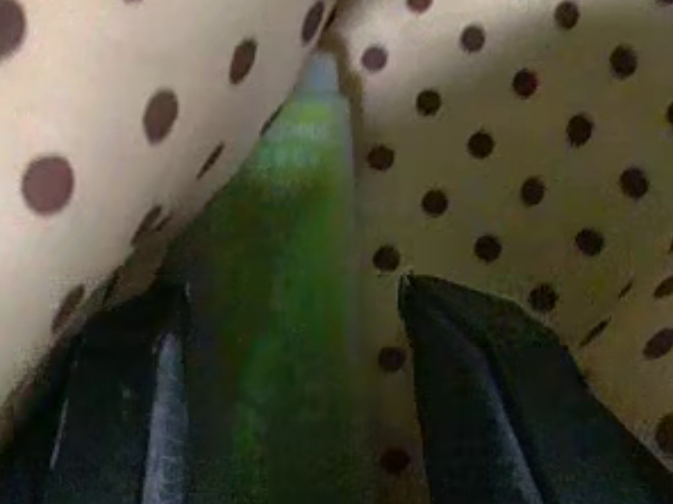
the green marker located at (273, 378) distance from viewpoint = 100 millimeters
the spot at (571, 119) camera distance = 118 millimeters
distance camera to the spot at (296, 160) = 105 millimeters
